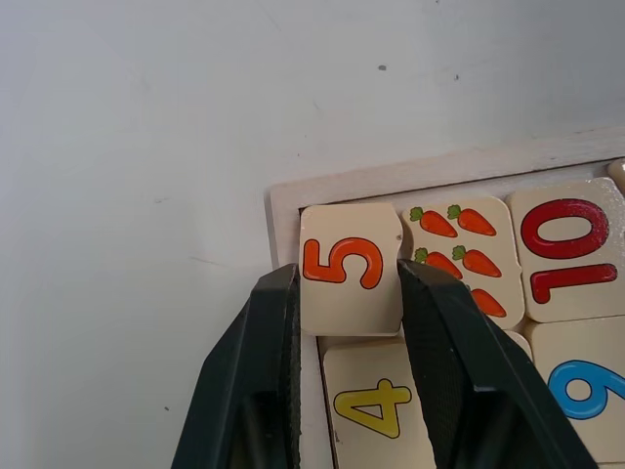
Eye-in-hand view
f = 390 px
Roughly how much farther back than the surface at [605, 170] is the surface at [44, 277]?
Estimated 2.7 cm.
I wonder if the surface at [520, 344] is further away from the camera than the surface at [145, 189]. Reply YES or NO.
NO
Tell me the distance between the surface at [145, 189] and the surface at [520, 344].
It's about 11.9 cm.
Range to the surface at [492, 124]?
Around 10.6 cm.
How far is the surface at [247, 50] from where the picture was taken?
I'd say 12.0 cm.
